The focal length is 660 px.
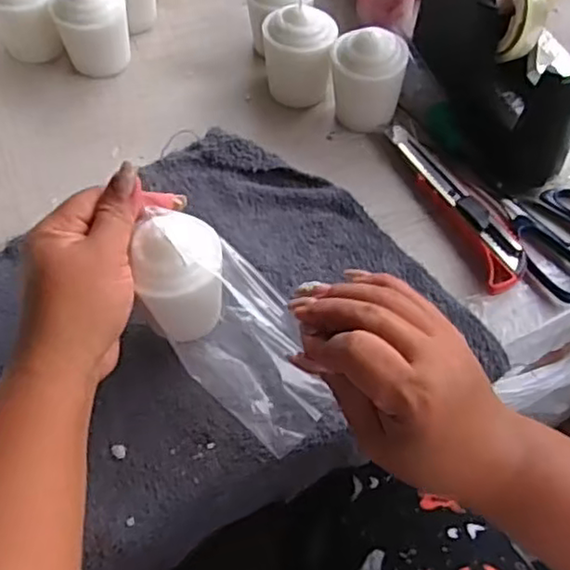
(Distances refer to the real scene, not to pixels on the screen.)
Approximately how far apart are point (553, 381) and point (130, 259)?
0.306 m

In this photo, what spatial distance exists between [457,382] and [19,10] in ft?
1.465

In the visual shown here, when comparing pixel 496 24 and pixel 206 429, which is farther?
pixel 496 24

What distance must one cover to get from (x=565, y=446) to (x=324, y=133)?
301mm

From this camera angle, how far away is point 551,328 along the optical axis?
0.442 metres

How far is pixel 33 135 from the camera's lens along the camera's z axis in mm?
527

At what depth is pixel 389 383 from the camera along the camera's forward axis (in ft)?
0.973

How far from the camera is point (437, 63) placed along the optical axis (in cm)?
52.7

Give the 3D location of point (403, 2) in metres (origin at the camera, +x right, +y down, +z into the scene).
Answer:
(0.107, -0.254, 0.580)

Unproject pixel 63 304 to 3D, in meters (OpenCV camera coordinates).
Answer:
(-0.108, 0.009, 0.332)

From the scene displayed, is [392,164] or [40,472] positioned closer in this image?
[40,472]

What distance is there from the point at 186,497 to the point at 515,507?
17.9 centimetres

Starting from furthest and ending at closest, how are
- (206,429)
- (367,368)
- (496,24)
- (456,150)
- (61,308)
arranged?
1. (456,150)
2. (496,24)
3. (206,429)
4. (61,308)
5. (367,368)

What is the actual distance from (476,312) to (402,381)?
0.161 metres

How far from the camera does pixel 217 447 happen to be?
15.55 inches

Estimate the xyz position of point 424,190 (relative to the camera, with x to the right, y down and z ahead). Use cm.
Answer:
(10.4, -7.0, 48.3)

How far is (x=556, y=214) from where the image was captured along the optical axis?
472mm

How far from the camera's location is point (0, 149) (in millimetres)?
518

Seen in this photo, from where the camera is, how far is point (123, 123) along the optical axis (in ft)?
1.753

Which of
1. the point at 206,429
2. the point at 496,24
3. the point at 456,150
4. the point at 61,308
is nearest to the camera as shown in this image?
the point at 61,308

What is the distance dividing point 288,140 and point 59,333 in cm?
26.2

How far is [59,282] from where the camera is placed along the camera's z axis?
333 mm

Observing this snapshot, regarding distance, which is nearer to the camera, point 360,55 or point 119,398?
point 119,398
